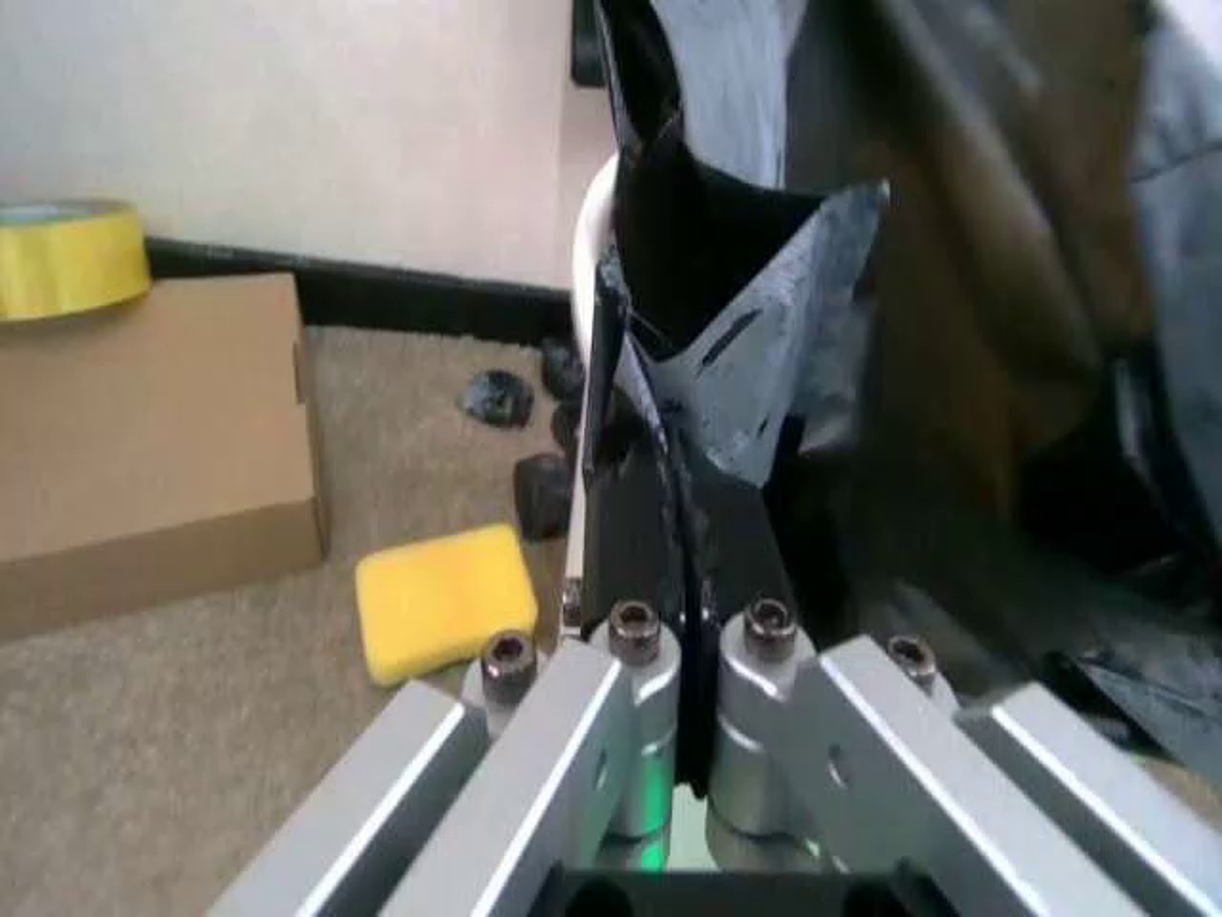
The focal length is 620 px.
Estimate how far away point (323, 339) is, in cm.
55.1
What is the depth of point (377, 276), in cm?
54.0
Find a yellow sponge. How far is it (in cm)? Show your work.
Pixel: (445, 598)
Opposite edges: (359, 626), (527, 575)
Span in the image = √((527 − 359)² + (626 − 575)²) = 176 px
True span ≈ 11.4 cm
Depth = focal length × true span / span in the image = 620 × 11.4 / 176 = 40.2 cm
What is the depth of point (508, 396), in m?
0.560
